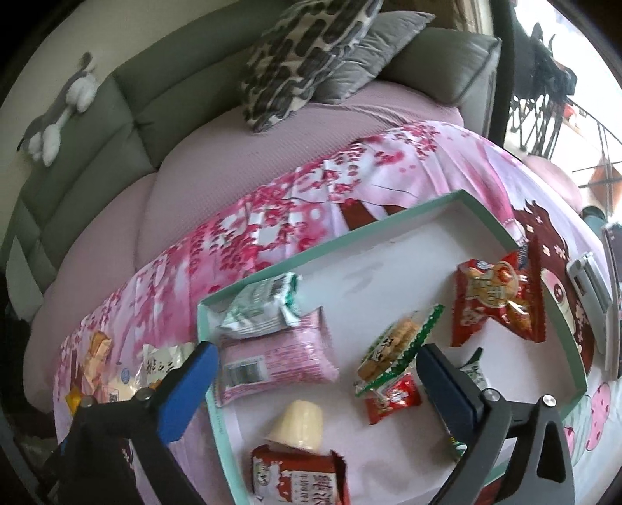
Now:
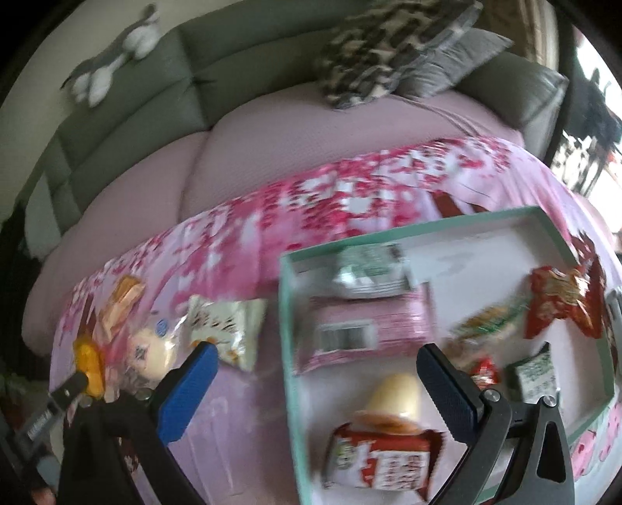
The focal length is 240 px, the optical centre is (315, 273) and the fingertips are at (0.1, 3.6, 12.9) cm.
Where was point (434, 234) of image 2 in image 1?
[336, 253]
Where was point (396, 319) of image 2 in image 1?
[283, 352]
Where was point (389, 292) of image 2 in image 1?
[270, 329]
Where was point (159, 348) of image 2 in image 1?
[126, 393]
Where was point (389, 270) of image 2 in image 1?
[263, 310]
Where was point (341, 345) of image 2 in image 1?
[241, 380]
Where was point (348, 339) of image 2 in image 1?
[246, 374]
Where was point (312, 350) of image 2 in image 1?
[224, 386]
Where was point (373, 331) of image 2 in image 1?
[264, 365]
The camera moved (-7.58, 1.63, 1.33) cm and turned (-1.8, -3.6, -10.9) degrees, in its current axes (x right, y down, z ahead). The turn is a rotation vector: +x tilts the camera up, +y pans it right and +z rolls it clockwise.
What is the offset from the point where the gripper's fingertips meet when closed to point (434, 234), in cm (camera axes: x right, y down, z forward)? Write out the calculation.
In image 1: (336, 253)
Lens distortion: too large to triangulate
Depth: about 20.2 cm
Right of the camera: about 11.0 cm
Down from the camera: about -3.6 cm
From the fingertips = (right, down, depth) - fingertips = (11.0, -3.6, 20.2) - (0.1, 3.6, 12.9) = (10.9, -7.2, 7.3) cm
Between the fingers? no
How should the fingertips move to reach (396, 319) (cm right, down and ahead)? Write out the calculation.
In image 1: (283, 352)
Lens distortion: small
Without the rotation = (283, 352) rotated by (1.8, 3.6, 10.9) degrees = (285, 337)
Parallax in x = 285 - 396 = -111 px
Pixels from centre = 285 - 315 = -30 px
Depth = (focal length * move right - pixels from centre * move ahead) / parallax = (240 * (-7.58) - (-30) * 1.33) / (-111) = (-1819.2 - (-39.9)) / (-111) = -1779.3 / (-111) = 16.0 cm
Right of the camera: about 5.7 cm
Down from the camera: about 3.2 cm
From the fingertips = (right, down, depth) - fingertips = (5.7, 3.2, 16.0) - (0.1, 3.6, 12.9) = (5.6, -0.4, 3.1) cm
Between the fingers? no
